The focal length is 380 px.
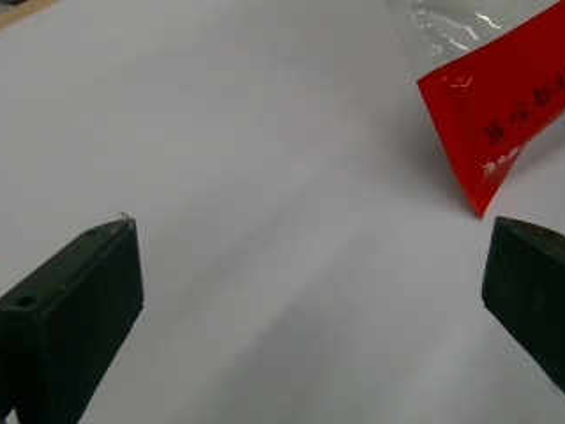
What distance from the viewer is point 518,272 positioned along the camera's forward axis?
8.5cm

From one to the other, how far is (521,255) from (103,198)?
0.187m

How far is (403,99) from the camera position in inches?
8.72

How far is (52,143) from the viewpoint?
0.747ft

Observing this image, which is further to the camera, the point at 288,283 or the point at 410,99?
the point at 410,99

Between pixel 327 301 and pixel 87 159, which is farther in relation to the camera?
pixel 87 159

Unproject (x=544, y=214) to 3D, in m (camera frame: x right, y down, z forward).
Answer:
(0.116, 0.001, 0.172)

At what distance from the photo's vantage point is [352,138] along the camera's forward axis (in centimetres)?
20.8

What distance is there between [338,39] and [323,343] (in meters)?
0.204

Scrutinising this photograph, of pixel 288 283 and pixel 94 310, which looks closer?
pixel 94 310

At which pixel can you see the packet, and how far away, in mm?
(514, 98), 172 mm

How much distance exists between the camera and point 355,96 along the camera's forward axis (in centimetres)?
22.7

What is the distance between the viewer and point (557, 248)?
76 mm

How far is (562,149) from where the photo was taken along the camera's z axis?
191mm

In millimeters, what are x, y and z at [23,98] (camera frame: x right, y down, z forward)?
(-180, -79, 258)

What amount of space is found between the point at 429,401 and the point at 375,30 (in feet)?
0.757

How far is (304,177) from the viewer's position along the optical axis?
19.5 centimetres

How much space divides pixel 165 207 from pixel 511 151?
16.4 cm
